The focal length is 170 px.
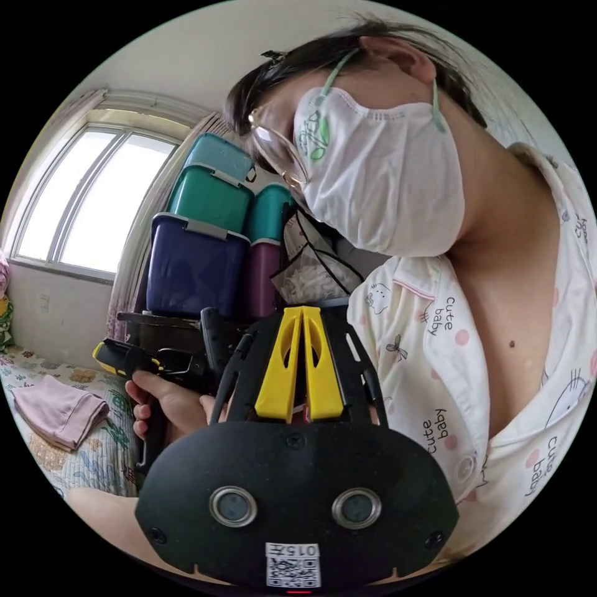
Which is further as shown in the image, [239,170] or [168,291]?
[239,170]

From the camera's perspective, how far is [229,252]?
872 millimetres

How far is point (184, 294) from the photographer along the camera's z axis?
28.92 inches

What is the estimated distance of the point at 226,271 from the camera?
872 millimetres

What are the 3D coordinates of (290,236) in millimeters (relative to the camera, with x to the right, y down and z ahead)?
(-66, -380, 925)

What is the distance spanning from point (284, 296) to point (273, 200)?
0.68 m

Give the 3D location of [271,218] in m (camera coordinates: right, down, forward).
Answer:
(-0.193, -0.530, 0.994)

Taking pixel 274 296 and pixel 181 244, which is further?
pixel 274 296

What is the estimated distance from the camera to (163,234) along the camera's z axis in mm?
654

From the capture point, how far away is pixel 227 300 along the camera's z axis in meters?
0.88

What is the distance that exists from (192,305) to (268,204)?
76.9 cm

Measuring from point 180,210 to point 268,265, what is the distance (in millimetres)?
617

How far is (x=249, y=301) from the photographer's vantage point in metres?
0.98

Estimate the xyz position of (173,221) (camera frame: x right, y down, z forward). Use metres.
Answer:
(-0.636, -0.411, 0.663)

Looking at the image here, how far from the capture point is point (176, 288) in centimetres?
71.2

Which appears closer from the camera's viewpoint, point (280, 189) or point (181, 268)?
point (181, 268)

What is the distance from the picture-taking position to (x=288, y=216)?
964 mm

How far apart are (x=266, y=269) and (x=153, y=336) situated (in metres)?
0.66

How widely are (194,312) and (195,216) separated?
21.48 inches

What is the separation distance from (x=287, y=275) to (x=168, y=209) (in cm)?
113.5

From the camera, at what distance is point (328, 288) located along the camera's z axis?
66.1cm
